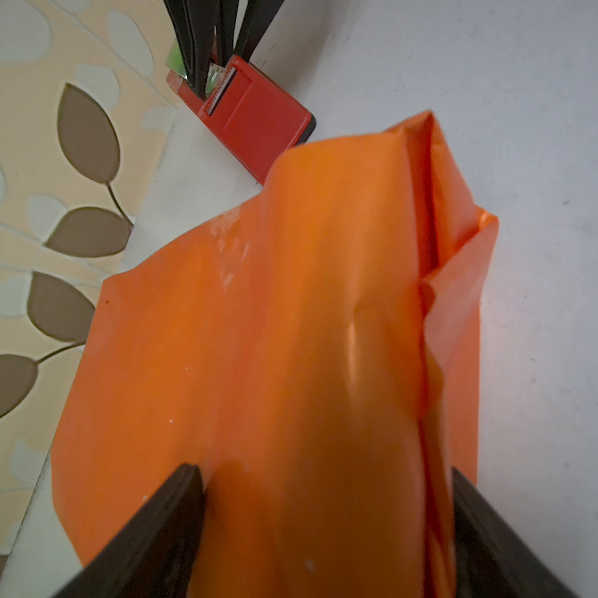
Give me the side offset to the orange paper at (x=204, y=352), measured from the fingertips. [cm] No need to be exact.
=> left 4 cm
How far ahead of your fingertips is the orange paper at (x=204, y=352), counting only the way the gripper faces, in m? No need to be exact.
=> 0.04 m
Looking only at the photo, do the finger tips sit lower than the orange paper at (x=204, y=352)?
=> yes
